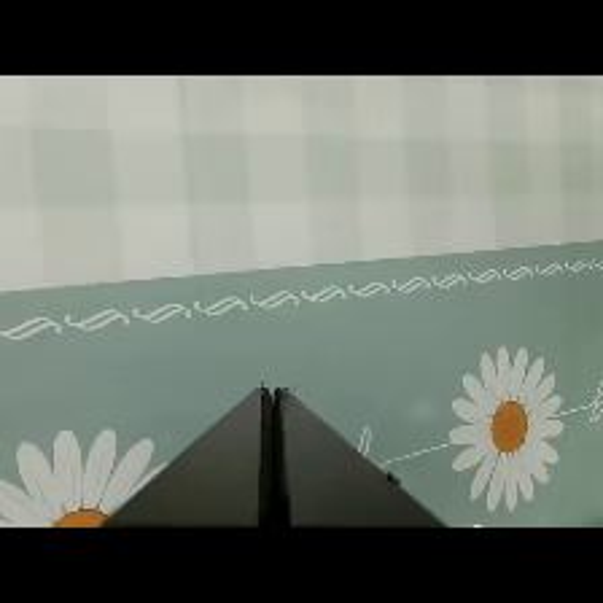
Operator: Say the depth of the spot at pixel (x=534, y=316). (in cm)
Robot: 49.5 cm from the camera.
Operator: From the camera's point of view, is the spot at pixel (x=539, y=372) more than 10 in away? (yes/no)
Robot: Yes
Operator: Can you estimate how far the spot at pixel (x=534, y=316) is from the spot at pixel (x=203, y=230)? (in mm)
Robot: Roughly 277 mm.
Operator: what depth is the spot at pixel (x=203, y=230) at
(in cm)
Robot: About 35.9 cm from the camera.
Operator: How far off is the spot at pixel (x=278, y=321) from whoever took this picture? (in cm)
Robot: It's about 38.3 cm away.
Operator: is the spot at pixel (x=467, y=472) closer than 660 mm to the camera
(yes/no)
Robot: Yes
